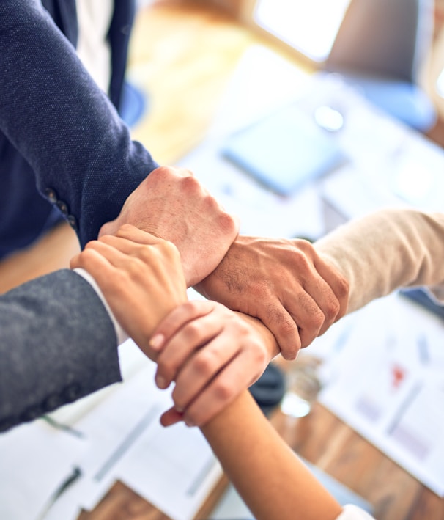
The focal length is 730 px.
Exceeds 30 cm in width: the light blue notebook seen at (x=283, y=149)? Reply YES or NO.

NO.

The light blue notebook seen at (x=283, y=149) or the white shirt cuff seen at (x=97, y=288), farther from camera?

The light blue notebook.

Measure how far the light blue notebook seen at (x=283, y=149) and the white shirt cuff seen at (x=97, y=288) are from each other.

Approximately 0.664 m.

